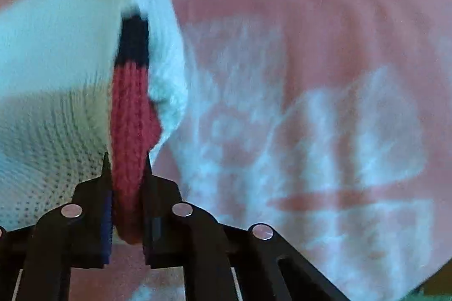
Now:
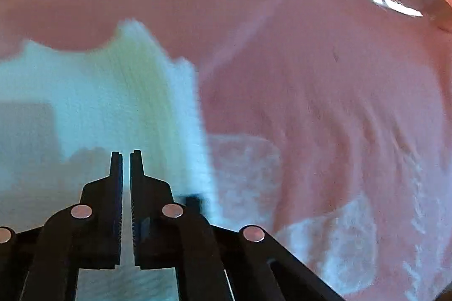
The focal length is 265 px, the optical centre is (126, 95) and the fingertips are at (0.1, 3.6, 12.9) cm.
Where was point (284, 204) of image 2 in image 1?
[295, 74]
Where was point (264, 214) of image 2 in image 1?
[273, 85]
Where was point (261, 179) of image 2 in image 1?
[265, 53]
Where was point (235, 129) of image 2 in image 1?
[231, 14]
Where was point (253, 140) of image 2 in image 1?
[251, 19]
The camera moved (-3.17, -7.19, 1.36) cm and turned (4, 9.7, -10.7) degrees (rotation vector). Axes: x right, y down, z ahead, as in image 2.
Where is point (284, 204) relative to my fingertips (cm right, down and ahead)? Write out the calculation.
Match in image 1: (295, 74)
Lens distortion: too large to triangulate
Estimated depth ~ 17.6 cm
Right of the camera ~ 13.0 cm
Down from the camera ~ 9.0 cm
From the fingertips = (right, down, depth) - fingertips = (13.0, 9.0, 17.6) - (0.1, 3.6, 12.9) = (12.9, 5.4, 4.7) cm
Between the fingers? no
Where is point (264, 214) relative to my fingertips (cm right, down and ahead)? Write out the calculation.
Match in image 1: (273, 85)
Lens distortion: too large to triangulate
Estimated depth ~ 17.4 cm
Right of the camera ~ 10.9 cm
Down from the camera ~ 9.4 cm
From the fingertips = (right, down, depth) - fingertips = (10.9, 9.4, 17.4) - (0.1, 3.6, 12.9) = (10.8, 5.8, 4.5) cm
Between the fingers? no
